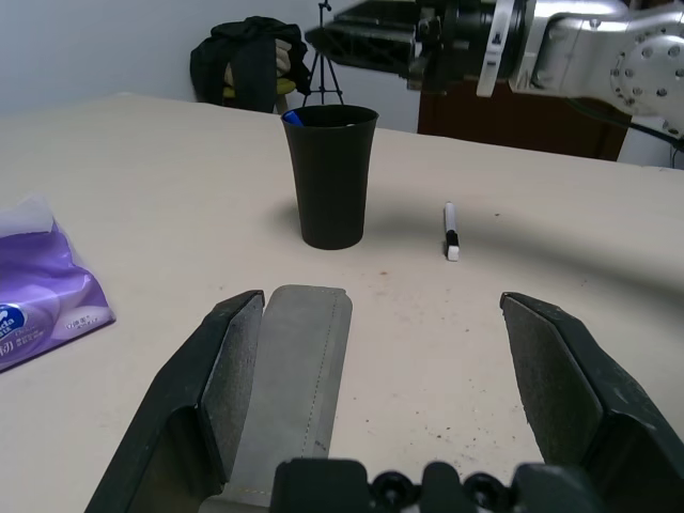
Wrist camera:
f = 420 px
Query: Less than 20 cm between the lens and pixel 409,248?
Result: no
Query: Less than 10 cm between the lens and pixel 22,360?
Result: no
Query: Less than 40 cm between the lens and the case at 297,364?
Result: yes
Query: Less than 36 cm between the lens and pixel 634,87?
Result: yes
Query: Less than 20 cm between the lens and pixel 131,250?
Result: no
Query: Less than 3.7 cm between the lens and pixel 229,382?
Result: no
